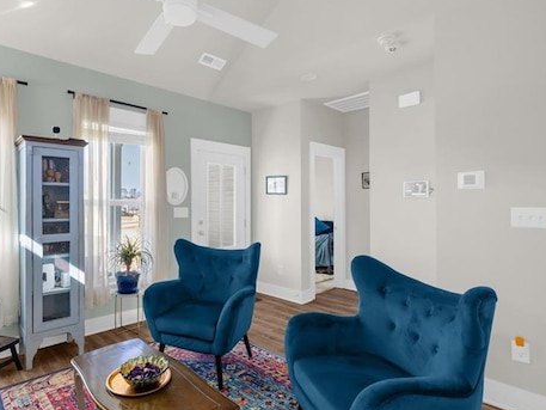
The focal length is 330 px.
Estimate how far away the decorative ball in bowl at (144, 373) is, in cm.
158.4
